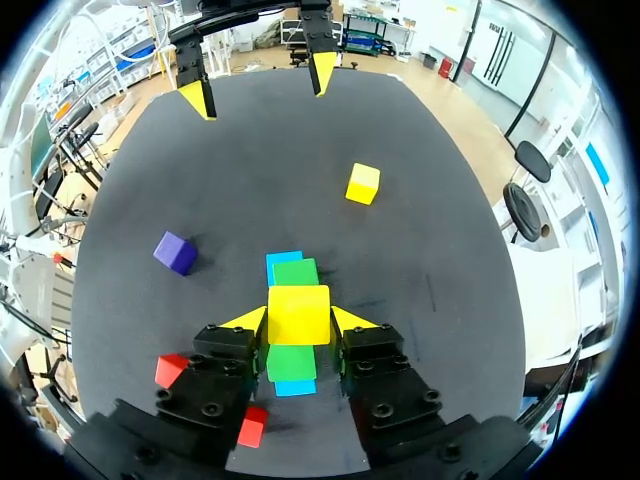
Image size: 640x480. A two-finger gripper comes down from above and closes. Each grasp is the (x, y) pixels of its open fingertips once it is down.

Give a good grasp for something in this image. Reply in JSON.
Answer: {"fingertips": [[339, 182], [381, 195]]}

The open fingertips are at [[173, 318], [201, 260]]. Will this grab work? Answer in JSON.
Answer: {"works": false, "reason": "slips"}

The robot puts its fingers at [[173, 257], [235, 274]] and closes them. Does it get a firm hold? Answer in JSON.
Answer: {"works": false, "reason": "finger_hits_object"}

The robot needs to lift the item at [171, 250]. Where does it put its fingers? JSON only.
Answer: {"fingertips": [[162, 278], [194, 232]]}

